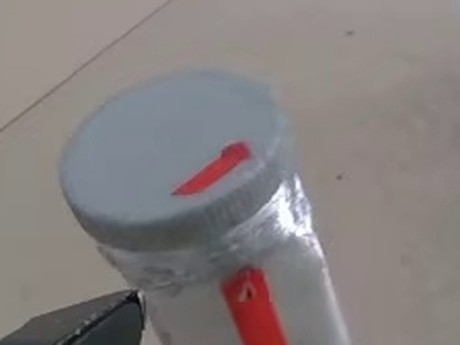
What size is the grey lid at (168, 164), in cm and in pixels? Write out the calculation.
Physical span: about 4.8 cm
Endpoints: (67, 202), (287, 120)
Span in the image = sqrt((287 - 67)^2 + (202 - 120)^2) = 235 px
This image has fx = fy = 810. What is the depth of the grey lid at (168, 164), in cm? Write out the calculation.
Distance = focal length * physical span / span in the image = 810 * 4.8 / 235 = 16.5 cm
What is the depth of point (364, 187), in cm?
29.2
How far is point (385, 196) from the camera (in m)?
0.287
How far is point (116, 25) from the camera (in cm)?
40.1
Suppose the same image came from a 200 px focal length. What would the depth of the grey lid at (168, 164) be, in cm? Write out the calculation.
Distance = focal length * physical span / span in the image = 200 * 4.8 / 235 = 4.1 cm
